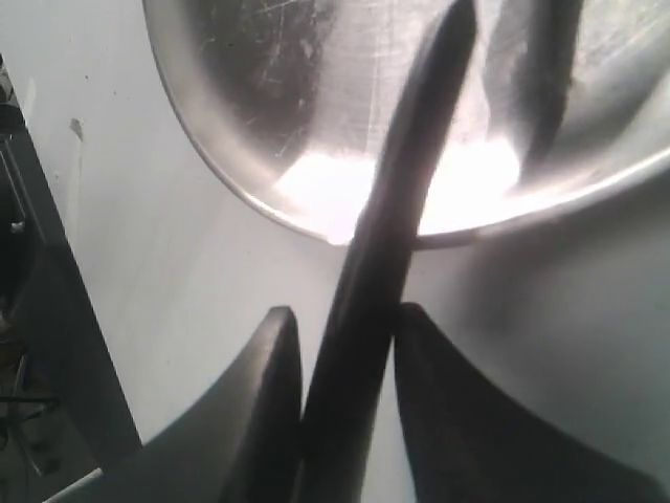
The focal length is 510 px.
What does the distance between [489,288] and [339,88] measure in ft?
0.235

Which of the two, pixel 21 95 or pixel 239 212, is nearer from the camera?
pixel 239 212

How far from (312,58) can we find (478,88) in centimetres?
6.3

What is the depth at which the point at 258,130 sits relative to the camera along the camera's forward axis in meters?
0.168

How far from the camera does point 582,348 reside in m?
0.105

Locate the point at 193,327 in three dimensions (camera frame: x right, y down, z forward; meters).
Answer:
(-0.058, 0.041, 0.214)

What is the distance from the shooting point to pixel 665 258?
3.74 inches

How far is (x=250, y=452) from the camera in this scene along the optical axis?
0.070m

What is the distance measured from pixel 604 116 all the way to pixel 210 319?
156 millimetres

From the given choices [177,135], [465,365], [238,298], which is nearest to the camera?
[465,365]

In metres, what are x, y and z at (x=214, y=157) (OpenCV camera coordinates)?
(-0.040, -0.024, 0.174)

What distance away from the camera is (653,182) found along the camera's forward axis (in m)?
0.097

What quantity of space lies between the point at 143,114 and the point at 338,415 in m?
0.197

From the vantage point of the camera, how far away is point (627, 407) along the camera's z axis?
9.9cm

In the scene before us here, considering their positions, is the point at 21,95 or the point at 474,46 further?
the point at 21,95

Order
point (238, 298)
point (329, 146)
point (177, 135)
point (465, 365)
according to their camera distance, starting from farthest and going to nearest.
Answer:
point (177, 135) > point (238, 298) > point (329, 146) > point (465, 365)

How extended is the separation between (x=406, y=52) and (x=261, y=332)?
0.081 m

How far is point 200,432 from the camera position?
0.242 feet

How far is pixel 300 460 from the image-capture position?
99mm

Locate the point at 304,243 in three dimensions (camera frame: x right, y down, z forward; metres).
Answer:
(-0.009, 0.005, 0.166)

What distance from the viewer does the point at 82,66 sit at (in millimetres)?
306

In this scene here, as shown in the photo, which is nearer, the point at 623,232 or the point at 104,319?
the point at 623,232
